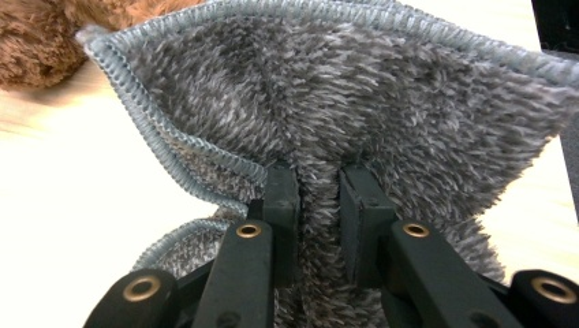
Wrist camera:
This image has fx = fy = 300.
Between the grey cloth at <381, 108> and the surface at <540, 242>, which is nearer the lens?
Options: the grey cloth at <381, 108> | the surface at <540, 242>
the grey cloth at <381, 108>
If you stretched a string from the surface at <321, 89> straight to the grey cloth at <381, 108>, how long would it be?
20 mm
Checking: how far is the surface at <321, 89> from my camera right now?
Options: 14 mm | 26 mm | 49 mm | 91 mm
91 mm
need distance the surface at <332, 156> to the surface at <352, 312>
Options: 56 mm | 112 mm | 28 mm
56 mm
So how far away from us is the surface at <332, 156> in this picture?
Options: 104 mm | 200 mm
104 mm
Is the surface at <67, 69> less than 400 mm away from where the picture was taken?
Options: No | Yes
Yes
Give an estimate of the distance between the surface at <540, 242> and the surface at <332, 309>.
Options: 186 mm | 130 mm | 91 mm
130 mm
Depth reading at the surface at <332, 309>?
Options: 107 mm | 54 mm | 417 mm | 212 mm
107 mm
